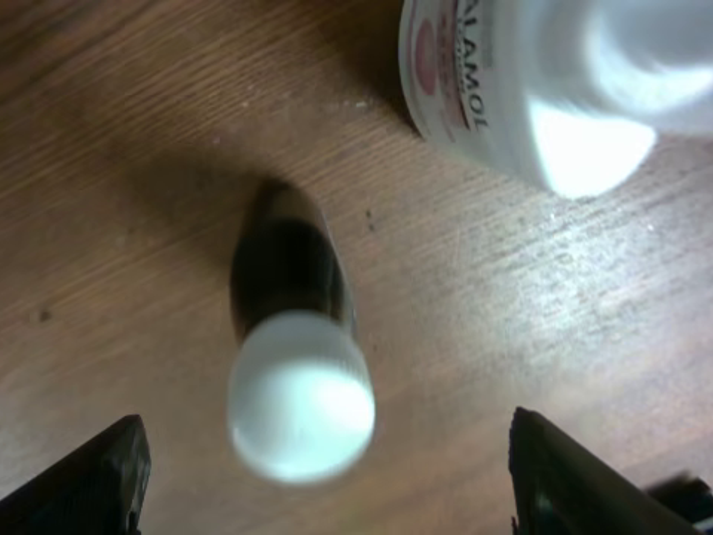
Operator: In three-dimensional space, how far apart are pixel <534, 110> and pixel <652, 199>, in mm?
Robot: 146 millimeters.
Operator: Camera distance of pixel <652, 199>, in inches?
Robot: 8.4 inches.
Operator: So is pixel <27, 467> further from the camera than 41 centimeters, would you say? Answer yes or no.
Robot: No.
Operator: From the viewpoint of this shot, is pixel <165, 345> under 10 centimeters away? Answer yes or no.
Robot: No.
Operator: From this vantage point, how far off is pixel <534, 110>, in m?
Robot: 0.096 meters.
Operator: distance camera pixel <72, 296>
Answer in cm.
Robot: 18.9 centimeters.
